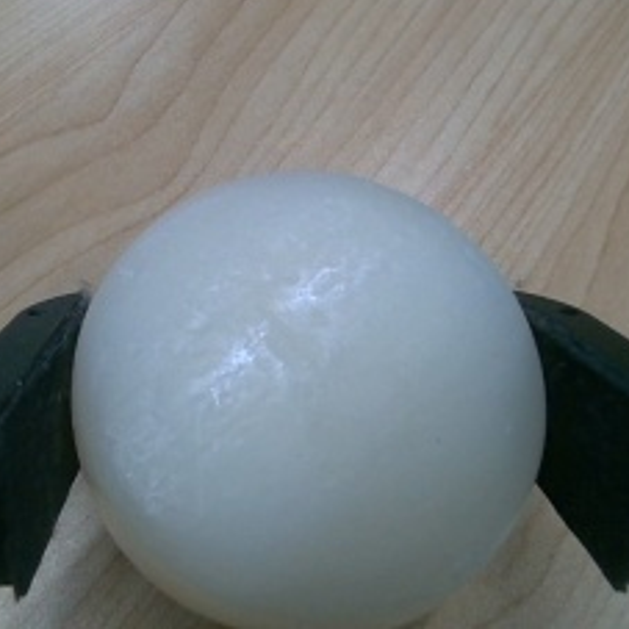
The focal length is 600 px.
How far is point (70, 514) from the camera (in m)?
0.106
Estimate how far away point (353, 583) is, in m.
0.066
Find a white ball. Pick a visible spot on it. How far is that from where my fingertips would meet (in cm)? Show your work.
Where the fingertips would meet: pixel (284, 336), depth: about 11.4 cm
White ball: pixel (308, 378), depth: about 6.8 cm
Ahead = object depth - fingertip depth = 6.8 - 11.4 = -4.6 cm
Right of the fingertips: about -0.1 cm
Down from the fingertips: about 0.2 cm
Distance = sqrt(ahead^2 + right^2 + down^2) = sqrt((-4.6)^2 + (-0.1)^2 + 0.2^2) = 4.6 cm
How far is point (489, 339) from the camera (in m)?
0.074
